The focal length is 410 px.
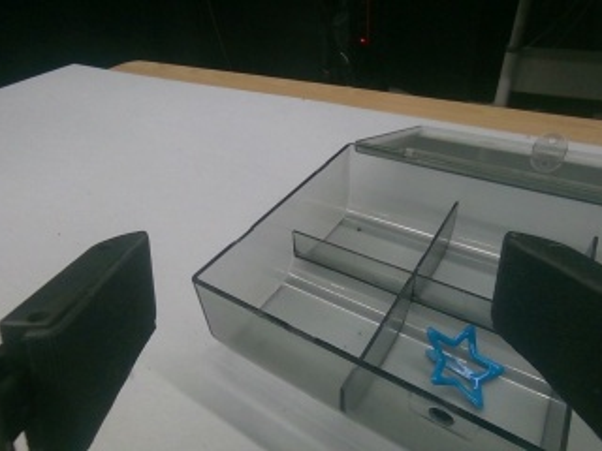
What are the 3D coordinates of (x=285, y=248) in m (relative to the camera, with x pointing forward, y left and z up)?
(0.194, 0.008, -0.011)

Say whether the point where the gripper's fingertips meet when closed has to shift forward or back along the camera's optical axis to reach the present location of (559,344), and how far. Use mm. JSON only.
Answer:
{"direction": "back", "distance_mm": 36}

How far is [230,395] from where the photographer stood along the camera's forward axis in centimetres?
15.7

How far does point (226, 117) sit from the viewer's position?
0.39 metres

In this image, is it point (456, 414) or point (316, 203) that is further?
point (316, 203)

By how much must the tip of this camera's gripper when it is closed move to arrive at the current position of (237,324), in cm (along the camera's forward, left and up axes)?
(3.2, 2.5, -2.9)

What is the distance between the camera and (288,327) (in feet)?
0.42

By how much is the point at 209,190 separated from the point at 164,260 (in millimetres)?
73

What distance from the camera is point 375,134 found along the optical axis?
0.34 m

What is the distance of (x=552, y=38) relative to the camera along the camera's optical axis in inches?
63.26

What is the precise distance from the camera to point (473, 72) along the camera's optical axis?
1700 millimetres

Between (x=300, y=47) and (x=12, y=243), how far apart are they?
171.8 centimetres

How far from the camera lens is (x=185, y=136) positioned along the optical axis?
1.173 feet

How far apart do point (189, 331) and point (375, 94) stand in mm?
346

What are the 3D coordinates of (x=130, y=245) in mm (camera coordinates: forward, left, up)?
(81, 34, -4)

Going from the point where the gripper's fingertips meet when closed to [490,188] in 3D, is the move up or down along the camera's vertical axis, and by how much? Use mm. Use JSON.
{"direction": "up", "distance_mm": 24}

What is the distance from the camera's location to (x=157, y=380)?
163 mm

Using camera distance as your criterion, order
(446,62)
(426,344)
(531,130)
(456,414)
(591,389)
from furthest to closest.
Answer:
(446,62)
(531,130)
(426,344)
(456,414)
(591,389)

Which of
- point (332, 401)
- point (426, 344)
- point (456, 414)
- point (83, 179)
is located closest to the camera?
point (456, 414)

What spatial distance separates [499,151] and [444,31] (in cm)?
165.7

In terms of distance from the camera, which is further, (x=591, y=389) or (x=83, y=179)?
(x=83, y=179)

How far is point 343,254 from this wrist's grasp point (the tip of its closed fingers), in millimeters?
77

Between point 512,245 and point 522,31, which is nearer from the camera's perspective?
point 512,245

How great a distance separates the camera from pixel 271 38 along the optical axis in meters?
1.66

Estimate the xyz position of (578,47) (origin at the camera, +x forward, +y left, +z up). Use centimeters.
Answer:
(157.1, -103.0, 66.2)

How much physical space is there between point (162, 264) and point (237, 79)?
347mm

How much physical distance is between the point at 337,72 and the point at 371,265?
185.6 cm
